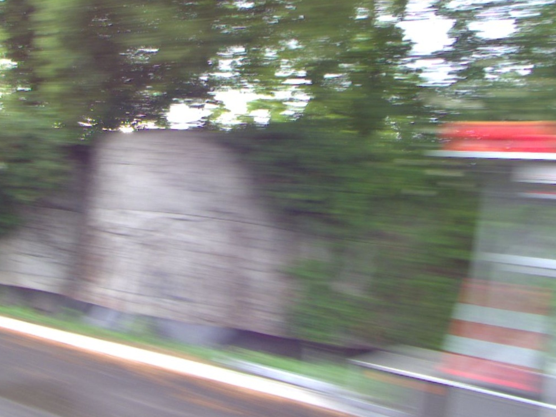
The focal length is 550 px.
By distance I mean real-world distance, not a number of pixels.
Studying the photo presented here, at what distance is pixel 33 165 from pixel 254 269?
205 inches

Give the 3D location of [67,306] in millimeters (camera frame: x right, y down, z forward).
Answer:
(-4199, 1863, 10411)

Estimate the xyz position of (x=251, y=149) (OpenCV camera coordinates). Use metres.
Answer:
(-0.47, -0.98, 9.71)

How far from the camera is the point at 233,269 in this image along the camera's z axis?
986 centimetres

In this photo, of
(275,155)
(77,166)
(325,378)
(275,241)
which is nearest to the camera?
(325,378)

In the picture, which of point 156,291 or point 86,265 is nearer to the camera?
point 156,291

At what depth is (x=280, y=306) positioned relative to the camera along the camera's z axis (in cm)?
1028

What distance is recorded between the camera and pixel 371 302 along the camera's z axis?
10.4 metres

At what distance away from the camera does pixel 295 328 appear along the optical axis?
10294 millimetres

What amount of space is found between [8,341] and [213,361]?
309 cm

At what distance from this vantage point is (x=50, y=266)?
11816 millimetres

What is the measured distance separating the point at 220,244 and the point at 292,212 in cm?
148

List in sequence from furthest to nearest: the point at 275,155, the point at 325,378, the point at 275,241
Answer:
the point at 275,241 → the point at 275,155 → the point at 325,378

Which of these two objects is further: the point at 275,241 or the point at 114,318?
the point at 275,241

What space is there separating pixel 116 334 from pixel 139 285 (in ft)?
3.94

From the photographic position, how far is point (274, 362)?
7955 millimetres

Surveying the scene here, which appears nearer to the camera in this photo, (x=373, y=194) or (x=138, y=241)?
(x=138, y=241)

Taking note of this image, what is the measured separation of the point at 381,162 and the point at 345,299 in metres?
2.61

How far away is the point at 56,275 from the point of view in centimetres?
1187

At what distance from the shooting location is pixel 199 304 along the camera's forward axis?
31.8ft

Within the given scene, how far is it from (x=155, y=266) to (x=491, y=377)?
6.76 metres

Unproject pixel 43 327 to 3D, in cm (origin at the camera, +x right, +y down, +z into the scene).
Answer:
(-397, 192, 872)

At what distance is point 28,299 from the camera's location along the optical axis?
10.9 metres
